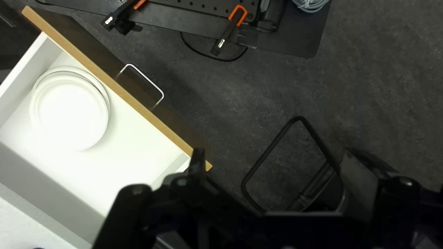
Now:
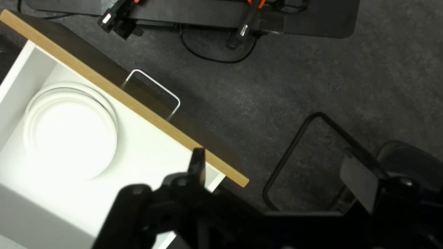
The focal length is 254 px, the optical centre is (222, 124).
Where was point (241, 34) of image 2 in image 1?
[219, 46]
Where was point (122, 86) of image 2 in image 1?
[116, 78]
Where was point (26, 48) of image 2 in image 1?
[40, 37]
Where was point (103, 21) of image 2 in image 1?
[105, 22]
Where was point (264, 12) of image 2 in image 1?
[242, 29]
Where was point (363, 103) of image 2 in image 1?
[343, 113]
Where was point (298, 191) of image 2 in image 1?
[273, 186]
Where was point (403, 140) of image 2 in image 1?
[376, 152]
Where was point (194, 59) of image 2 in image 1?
[191, 53]
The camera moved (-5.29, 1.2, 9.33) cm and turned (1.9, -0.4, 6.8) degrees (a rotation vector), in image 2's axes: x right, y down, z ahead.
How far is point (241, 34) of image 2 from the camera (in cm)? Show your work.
In image 1: (219, 46)
Lens distortion: small
Corrected for the turn = (219, 46) rotated by (-1.9, 0.4, -6.8) degrees = (212, 56)
Parallax in x = 212 − 241 = -29 px
Pixels from centre = 212 − 222 = -10 px
Depth = (focal length × move right − pixels from centre × move ahead) / parallax = (254 × (-5.29) − (-10) × 9.33) / (-29) = (-1343.66 − (-93.3)) / (-29) = -1250.36 / (-29) = 43.1 cm
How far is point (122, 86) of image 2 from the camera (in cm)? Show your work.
In image 1: (116, 78)
Lens distortion: small
Corrected for the turn = (116, 78) rotated by (-1.9, 0.4, -6.8) degrees = (114, 99)
Parallax in y = 99 − 86 = 13 px
Pixels from centre = 99 − 124 = -25 px
Depth = (focal length × move down − pixels from centre × move ahead) / parallax = (254 × 1.2 − (-25) × 9.33) / 13 = (304.8 − (-233.25)) / 13 = 538.05 / 13 = 41.4 cm
